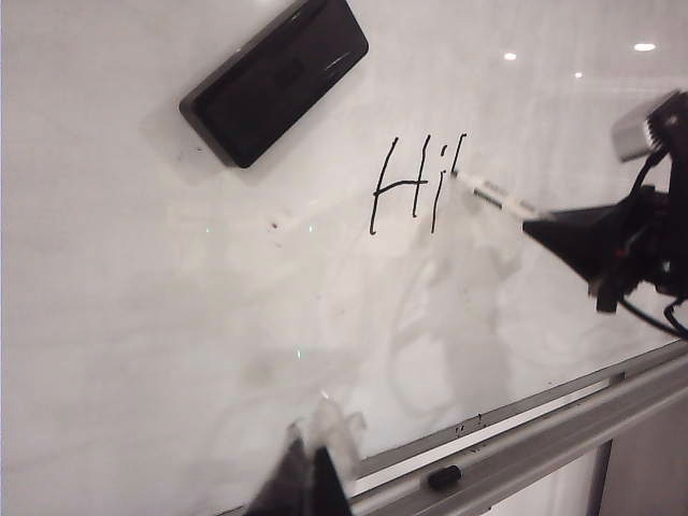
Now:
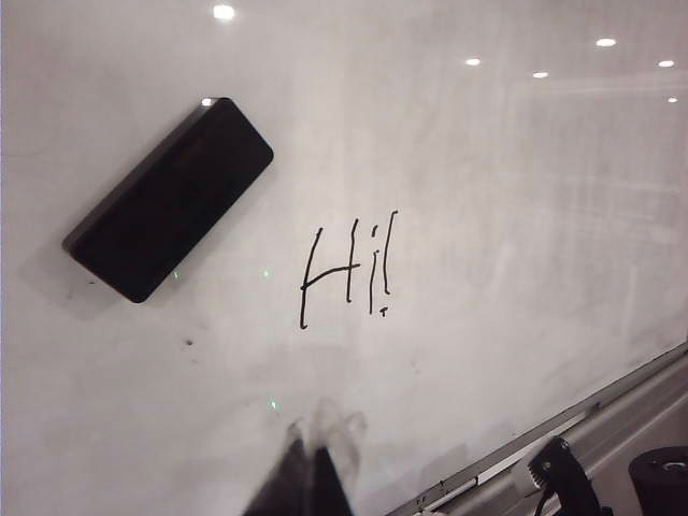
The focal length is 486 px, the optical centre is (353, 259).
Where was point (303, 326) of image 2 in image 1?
[372, 232]
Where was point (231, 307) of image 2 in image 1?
[312, 200]
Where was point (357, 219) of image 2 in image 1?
[429, 136]
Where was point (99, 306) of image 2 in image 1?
[203, 174]
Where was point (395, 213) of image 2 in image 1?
[463, 136]
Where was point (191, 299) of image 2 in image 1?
[280, 184]
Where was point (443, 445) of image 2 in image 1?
[484, 379]
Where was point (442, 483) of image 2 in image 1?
[480, 416]
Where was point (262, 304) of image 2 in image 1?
[339, 203]
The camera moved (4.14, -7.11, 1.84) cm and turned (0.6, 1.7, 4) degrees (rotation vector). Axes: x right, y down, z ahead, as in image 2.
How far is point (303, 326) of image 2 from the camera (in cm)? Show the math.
Same point in image 1: (372, 232)
Lens distortion: small
Without the rotation = (372, 232) rotated by (-0.6, -1.7, -4) degrees = (356, 236)
Disparity in y = 236 - 326 = -90 px
Pixels from centre = 236 - 259 = -23 px
Depth = (focal length * move down - pixels from centre * move ahead) / disparity = (486 * (-7.11) - (-23) * 1.84) / (-90) = (-3455.46 - (-42.32)) / (-90) = -3413.14 / (-90) = 37.9 cm
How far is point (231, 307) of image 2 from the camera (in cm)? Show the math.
Same point in image 1: (312, 200)
Lens distortion: small
Without the rotation = (312, 200) rotated by (-0.6, -1.7, -4) degrees = (294, 208)
Disparity in y = 208 - 307 = -99 px
Pixels from centre = 208 - 259 = -51 px
Depth = (focal length * move down - pixels from centre * move ahead) / disparity = (486 * (-7.11) - (-51) * 1.84) / (-99) = (-3455.46 - (-93.84)) / (-99) = -3361.62 / (-99) = 34.0 cm
